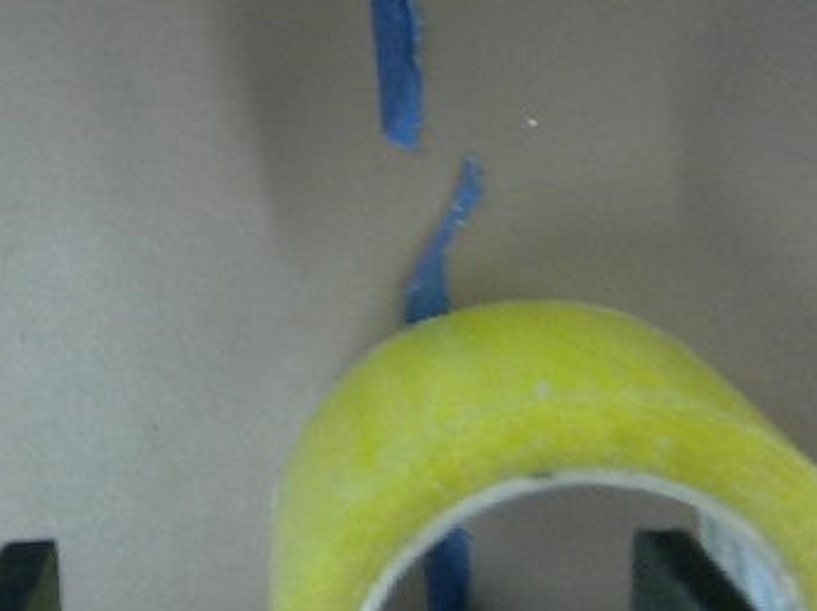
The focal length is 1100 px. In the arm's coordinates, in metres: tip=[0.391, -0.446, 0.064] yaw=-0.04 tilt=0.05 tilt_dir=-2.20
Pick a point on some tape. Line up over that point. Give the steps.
Tape: pixel (487, 404)
Where the gripper would land: (332, 473)
Offset right in the image: about 0.026 m
Offset up in the image: about 0.015 m
Image right, in the arm's axes = (cos(yaw), sin(yaw)) = (cos(-0.04), sin(-0.04)) = (0.999, -0.040)
Image up, in the arm's axes = (-sin(yaw), cos(yaw)) = (0.040, 0.999)
Move = offset right * image right + offset up * image up = 0.026 * (0.999, -0.040) + 0.015 * (0.040, 0.999) = (0.027, 0.014) m
Goal = tip + move = (0.391, -0.446) + (0.027, 0.014) = (0.418, -0.432) m
Length of the move = sqrt(0.027^2 + 0.014^2) = 0.030 m
Already lined up (within 0.02 m)? 0.030 >= 0.02, so no
